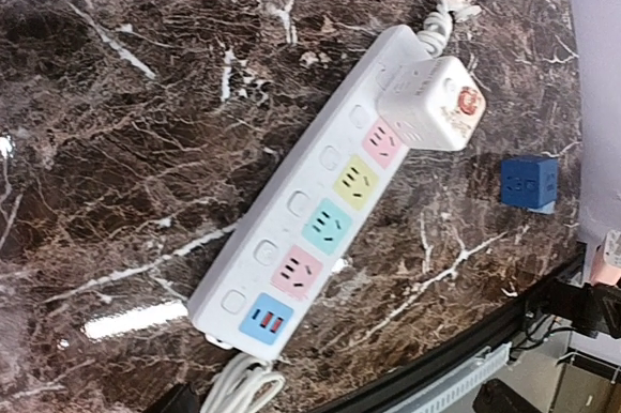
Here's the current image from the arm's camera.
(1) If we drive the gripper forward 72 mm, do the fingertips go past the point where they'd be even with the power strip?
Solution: No.
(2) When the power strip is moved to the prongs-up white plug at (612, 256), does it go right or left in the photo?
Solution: Right.
